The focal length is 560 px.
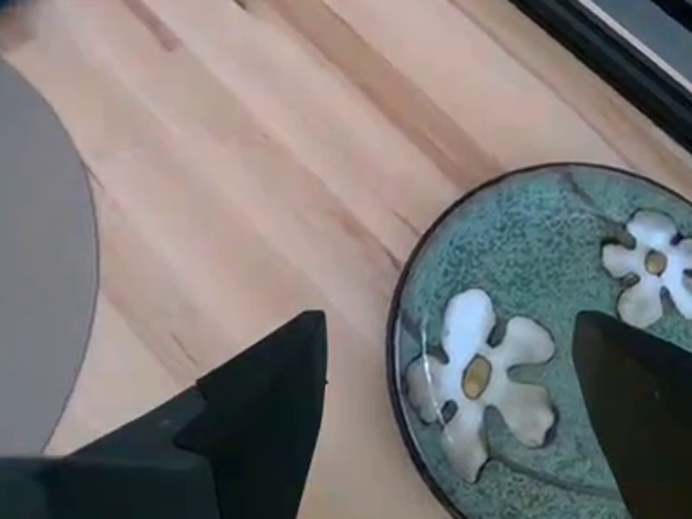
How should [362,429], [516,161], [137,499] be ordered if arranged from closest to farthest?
1. [137,499]
2. [362,429]
3. [516,161]

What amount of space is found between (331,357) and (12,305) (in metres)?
0.170

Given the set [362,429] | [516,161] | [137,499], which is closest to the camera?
[137,499]

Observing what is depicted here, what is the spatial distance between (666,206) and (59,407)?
1.120 ft

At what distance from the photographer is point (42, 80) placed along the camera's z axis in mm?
357

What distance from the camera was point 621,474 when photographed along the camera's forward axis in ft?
0.284

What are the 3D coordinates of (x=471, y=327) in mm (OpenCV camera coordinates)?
(67, 36, 294)

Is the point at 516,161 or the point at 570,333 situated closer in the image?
the point at 570,333

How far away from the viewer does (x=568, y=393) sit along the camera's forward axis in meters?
0.285

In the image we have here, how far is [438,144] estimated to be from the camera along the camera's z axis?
1.108 ft

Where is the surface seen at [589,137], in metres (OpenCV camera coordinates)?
(0.154, -0.077, 0.337)

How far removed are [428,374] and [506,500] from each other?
70 mm

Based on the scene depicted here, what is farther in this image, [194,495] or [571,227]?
[571,227]

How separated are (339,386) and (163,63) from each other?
0.228 m

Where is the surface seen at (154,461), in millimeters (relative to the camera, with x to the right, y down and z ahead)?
(-18, 19, 57)

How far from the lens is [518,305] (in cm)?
29.8

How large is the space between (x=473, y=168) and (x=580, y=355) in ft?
0.801

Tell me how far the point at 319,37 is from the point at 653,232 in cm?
23.9

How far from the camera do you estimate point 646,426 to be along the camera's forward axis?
0.078 metres

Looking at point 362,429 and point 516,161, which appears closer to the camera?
point 362,429

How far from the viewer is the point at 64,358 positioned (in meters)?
0.306

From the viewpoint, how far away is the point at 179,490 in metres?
0.052

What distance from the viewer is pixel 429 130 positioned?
341 mm
